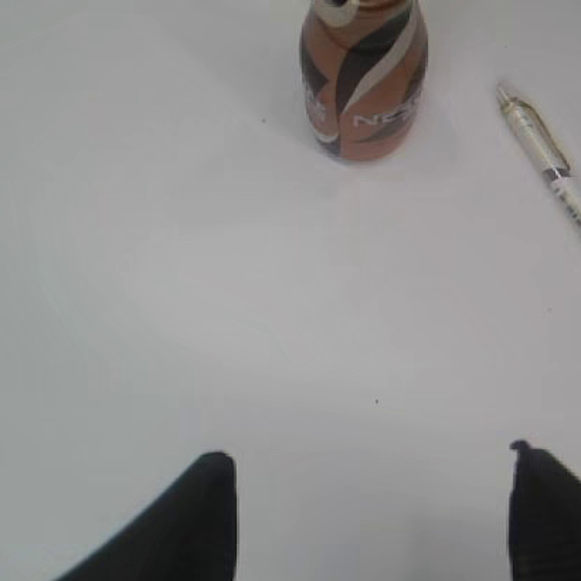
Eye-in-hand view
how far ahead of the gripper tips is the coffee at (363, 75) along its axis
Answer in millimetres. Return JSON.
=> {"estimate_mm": 198}
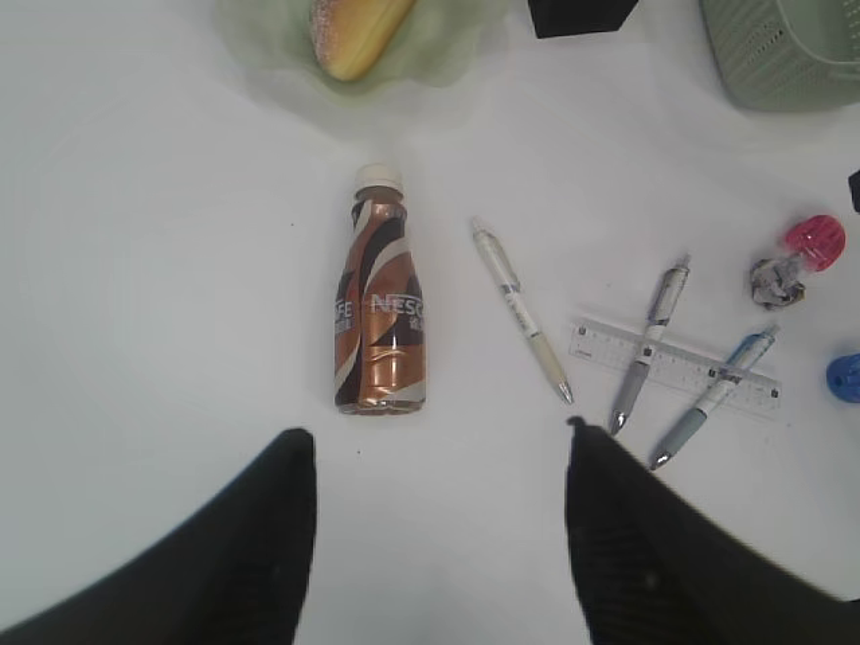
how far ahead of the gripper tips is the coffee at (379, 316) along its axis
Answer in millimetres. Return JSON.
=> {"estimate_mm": 269}
